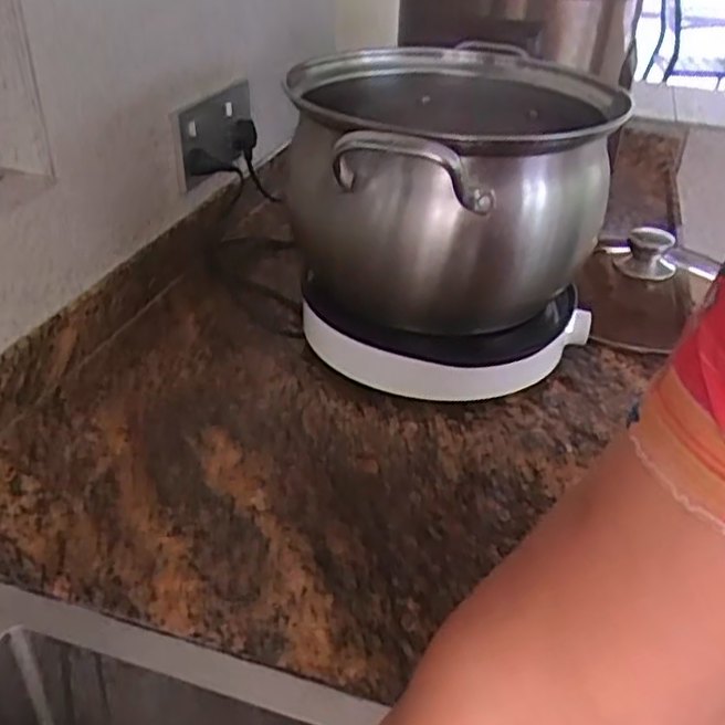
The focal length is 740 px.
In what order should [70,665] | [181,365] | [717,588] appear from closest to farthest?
[717,588] < [70,665] < [181,365]

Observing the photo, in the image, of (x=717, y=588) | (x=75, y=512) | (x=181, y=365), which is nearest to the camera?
(x=717, y=588)

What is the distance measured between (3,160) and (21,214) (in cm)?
5.9

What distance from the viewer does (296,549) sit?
0.505 meters

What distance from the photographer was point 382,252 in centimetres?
62.2

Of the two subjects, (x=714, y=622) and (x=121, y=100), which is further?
(x=121, y=100)

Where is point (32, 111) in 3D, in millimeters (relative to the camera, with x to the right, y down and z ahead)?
(-235, -179, 525)

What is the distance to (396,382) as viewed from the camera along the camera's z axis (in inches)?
24.40

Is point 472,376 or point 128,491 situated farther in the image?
point 472,376

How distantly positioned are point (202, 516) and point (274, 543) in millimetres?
57

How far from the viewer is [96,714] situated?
0.481 meters

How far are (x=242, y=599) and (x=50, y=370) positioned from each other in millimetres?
271

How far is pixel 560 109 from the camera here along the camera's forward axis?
0.721 metres

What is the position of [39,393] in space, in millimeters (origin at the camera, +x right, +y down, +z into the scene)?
(-264, 26, 600)

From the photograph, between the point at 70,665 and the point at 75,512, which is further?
the point at 75,512

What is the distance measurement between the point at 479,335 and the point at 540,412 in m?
0.094

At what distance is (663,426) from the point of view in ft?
0.844

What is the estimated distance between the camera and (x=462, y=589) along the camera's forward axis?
48.1 centimetres

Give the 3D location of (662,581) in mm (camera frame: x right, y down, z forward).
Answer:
(100, 73, 246)

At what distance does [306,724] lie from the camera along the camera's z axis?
0.413 metres

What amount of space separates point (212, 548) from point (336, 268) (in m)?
0.287

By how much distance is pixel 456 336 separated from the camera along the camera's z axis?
0.610m

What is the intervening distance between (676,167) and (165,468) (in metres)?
0.942
